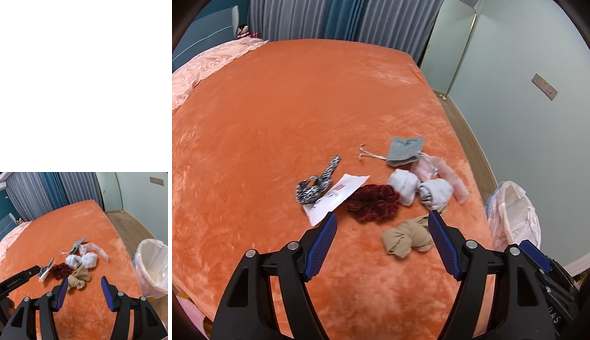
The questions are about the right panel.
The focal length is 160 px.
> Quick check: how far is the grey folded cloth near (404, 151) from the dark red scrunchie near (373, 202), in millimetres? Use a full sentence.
The actual distance between the grey folded cloth near (404, 151) and the dark red scrunchie near (373, 202) is close to 135 millimetres.
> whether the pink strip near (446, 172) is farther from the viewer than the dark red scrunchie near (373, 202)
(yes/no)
Yes
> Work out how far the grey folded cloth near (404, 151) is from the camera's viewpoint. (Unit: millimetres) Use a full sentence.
The camera is separated from the grey folded cloth near (404, 151) by 329 millimetres.
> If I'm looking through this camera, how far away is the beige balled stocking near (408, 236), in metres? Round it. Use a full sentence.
The camera is separated from the beige balled stocking near (408, 236) by 0.21 metres.
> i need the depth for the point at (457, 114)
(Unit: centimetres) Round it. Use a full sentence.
The estimated depth of the point at (457, 114) from the camera is 162 centimetres.
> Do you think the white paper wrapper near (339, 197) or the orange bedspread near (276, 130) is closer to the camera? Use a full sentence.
In this photo, of the white paper wrapper near (339, 197) and the orange bedspread near (276, 130), the one closer to the camera is the white paper wrapper.
